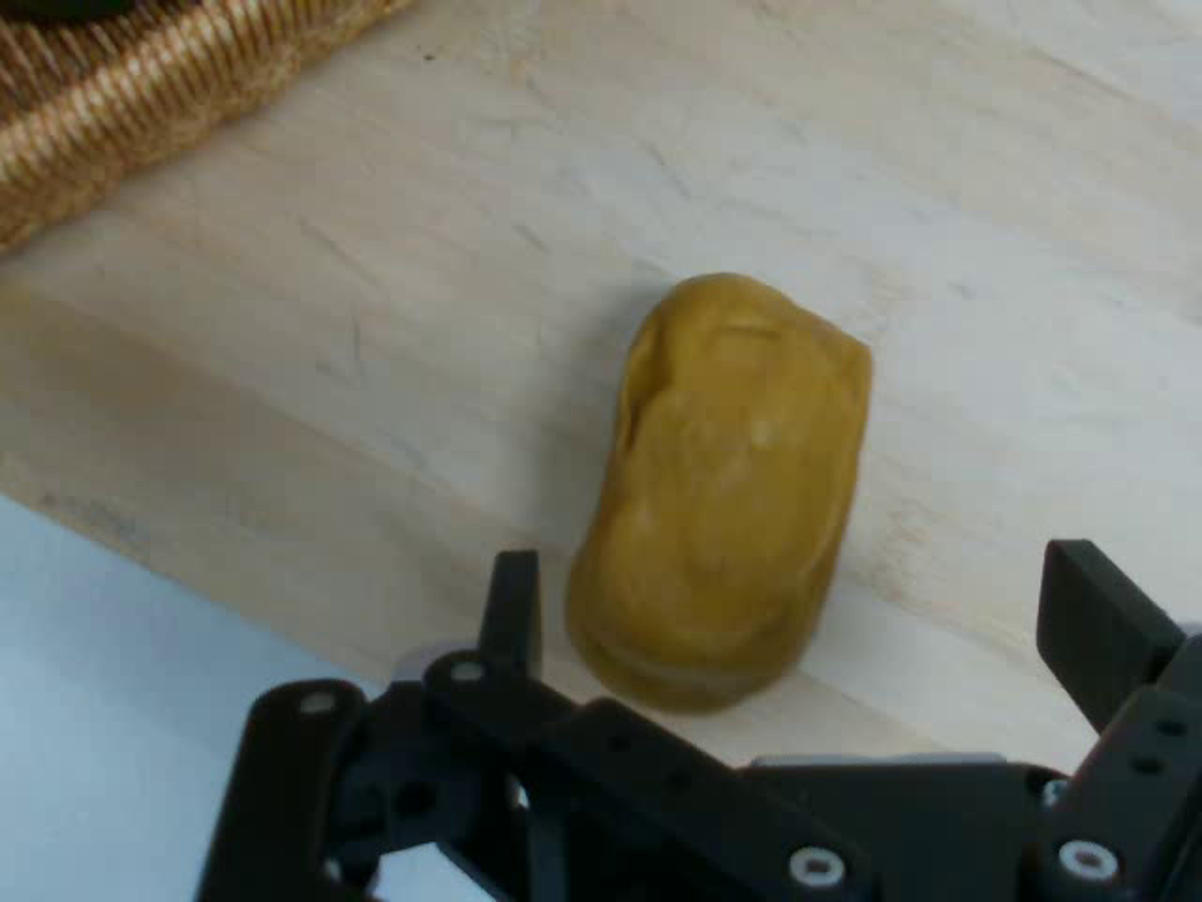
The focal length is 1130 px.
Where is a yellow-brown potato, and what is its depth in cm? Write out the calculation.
Position in the image: (703, 568)
Opposite edges: (667, 705), (775, 293)
Size in pixels = √((775 − 667)² + (705 − 293)²) = 426 px
Actual size ≈ 9.0 cm
Depth = focal length × actual size ÷ size in pixels = 1130 × 9.0 ÷ 426 = 23.9 cm
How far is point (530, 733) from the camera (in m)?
0.122
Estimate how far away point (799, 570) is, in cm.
22.6
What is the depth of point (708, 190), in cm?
27.6
